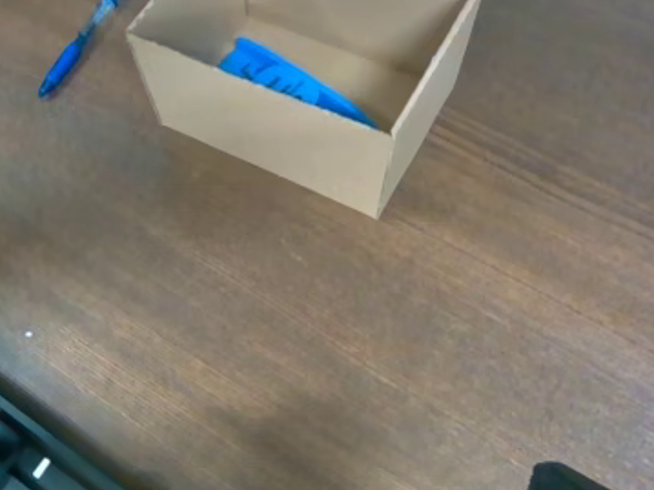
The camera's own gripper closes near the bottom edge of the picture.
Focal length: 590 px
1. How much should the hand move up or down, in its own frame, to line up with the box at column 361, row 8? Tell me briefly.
The gripper should go 6.6cm up.
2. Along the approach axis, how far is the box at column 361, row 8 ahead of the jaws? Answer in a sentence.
Projected onto the approach axis, the distance from the fingertips to the box at column 361, row 8 comes to 41.7cm.
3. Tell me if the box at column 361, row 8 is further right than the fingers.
Yes.
